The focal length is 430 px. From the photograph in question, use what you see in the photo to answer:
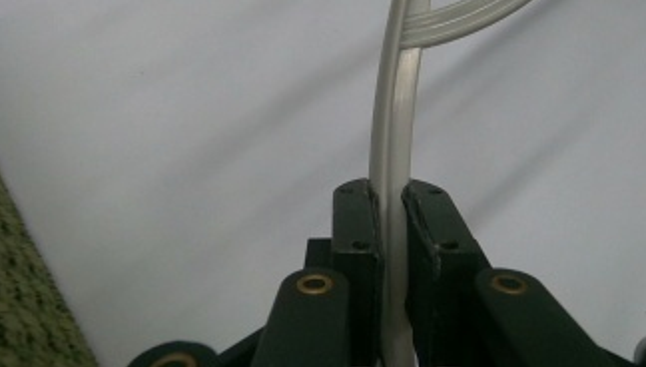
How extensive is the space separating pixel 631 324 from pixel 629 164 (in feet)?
0.28

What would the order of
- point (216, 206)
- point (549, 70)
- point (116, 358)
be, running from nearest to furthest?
1. point (116, 358)
2. point (216, 206)
3. point (549, 70)

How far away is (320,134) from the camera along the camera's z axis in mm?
237

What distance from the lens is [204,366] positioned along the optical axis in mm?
59

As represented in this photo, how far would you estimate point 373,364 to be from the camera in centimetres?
7.5

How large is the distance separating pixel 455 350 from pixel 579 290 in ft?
0.50

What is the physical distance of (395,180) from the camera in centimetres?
8.9

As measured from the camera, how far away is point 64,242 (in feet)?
0.70

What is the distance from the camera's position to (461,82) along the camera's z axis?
0.25 metres

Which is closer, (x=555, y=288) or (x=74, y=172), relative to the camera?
(x=555, y=288)

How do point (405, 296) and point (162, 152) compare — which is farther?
point (162, 152)

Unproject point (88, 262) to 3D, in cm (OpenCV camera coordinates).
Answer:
(-11.1, 3.8, 21.0)

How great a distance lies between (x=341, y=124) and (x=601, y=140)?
14.2 centimetres

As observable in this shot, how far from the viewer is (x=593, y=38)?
0.26 m

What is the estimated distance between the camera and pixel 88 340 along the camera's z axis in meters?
0.19

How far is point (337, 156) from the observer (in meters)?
0.23

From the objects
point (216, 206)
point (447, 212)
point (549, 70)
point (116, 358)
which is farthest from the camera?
point (549, 70)

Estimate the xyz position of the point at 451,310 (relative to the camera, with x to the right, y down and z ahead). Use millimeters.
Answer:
(22, 22, 73)

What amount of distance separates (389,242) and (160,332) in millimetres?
146

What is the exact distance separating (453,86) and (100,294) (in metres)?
0.21

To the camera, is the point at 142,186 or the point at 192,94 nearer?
the point at 142,186

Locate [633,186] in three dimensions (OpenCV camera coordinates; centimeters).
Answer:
(16.0, 0.2, 21.5)
